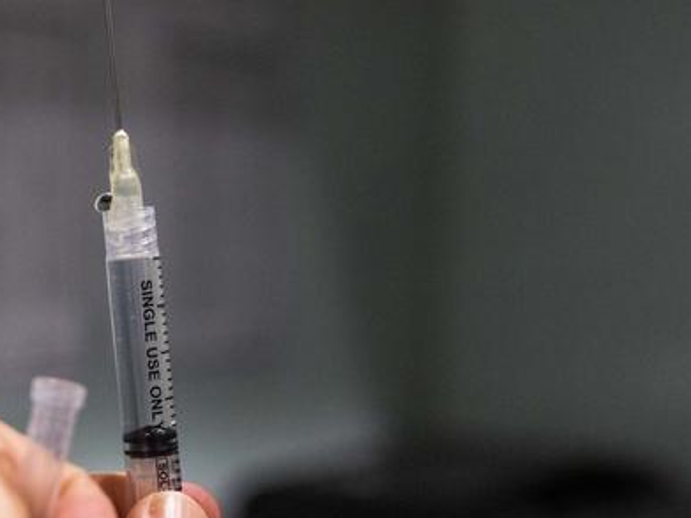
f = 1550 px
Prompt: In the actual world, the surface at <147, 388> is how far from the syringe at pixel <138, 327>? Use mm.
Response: 11 mm

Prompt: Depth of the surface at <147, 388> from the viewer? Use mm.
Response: 285 mm

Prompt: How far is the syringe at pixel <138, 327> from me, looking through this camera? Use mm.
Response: 283 mm

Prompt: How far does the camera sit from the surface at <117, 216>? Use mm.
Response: 279 mm

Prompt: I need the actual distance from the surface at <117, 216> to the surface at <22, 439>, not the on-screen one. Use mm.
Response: 62 mm

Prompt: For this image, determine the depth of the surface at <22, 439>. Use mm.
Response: 231 mm

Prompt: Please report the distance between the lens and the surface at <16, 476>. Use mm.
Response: 225 mm

